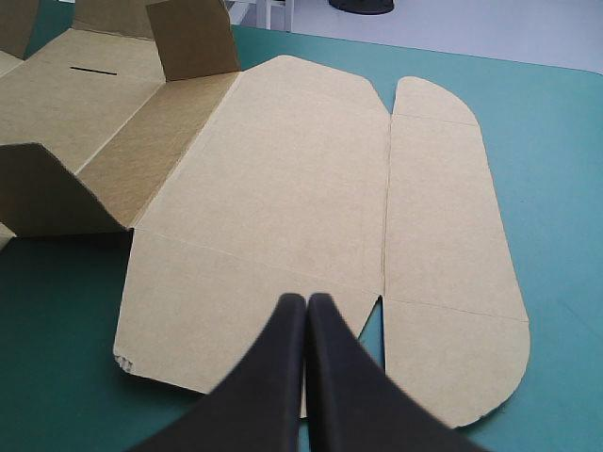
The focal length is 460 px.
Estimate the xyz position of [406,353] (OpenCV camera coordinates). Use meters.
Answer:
(0.068, 0.097, 0.301)

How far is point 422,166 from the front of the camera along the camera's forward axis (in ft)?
1.542

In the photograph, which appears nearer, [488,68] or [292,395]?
[292,395]

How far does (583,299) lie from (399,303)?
0.141 metres

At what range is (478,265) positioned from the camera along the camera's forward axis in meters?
0.369

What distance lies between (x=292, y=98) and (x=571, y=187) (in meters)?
0.312

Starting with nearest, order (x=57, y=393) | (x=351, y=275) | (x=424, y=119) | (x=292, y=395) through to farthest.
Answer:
(x=292, y=395) < (x=57, y=393) < (x=351, y=275) < (x=424, y=119)

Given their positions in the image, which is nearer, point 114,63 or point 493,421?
point 493,421

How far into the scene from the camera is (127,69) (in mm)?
574

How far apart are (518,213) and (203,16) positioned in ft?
1.209

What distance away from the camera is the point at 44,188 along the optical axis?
29.7 centimetres

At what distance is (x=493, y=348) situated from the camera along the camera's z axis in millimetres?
310

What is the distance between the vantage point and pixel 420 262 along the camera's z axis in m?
0.366

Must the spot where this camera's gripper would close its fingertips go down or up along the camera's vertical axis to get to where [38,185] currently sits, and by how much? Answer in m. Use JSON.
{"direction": "up", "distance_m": 0.044}

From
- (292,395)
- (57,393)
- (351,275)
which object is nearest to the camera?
(292,395)

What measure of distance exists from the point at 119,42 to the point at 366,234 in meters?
0.457

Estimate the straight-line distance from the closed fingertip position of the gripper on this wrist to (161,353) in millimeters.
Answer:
194

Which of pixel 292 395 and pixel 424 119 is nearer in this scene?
pixel 292 395

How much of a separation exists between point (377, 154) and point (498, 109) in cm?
20.3

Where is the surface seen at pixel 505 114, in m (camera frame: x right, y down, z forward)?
(0.249, -0.109, 0.570)

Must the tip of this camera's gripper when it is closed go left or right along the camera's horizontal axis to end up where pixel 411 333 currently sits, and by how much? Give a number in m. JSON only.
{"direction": "right", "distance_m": 0.073}

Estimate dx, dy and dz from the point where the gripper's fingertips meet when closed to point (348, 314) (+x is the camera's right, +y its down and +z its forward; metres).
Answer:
(0.031, 0.044, 0.198)

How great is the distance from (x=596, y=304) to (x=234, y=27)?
1.981ft

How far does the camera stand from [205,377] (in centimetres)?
27.6

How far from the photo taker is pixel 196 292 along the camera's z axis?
0.324 metres

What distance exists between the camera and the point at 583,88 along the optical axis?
2.117ft

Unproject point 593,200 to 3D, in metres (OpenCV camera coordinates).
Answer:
(0.279, -0.004, 0.448)
